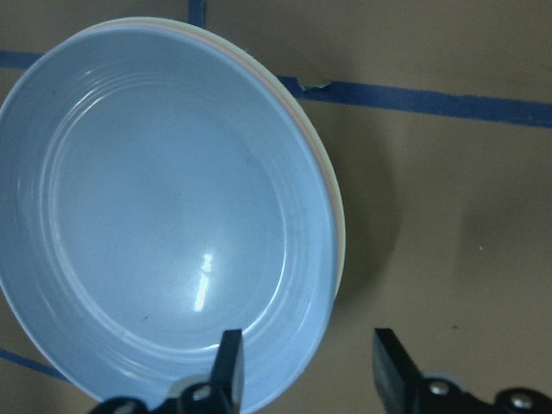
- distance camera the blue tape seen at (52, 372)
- About 32.3 cm.
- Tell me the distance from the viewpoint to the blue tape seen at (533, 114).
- About 16.8 cm.
